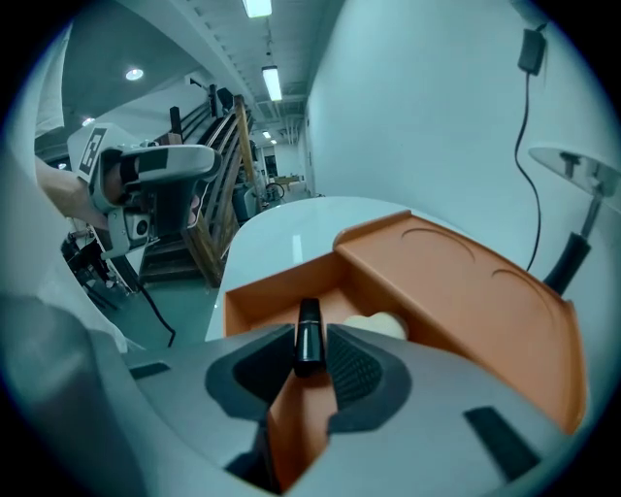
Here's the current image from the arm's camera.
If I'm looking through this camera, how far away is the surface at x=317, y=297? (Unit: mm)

Around 164 millimetres

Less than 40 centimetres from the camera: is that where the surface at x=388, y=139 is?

No

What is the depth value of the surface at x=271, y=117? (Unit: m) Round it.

Around 2.96 metres

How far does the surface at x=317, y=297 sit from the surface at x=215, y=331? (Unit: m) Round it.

Around 0.13 metres

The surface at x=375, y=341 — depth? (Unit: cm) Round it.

Around 7 centimetres

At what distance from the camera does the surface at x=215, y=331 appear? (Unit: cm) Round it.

Around 14 centimetres

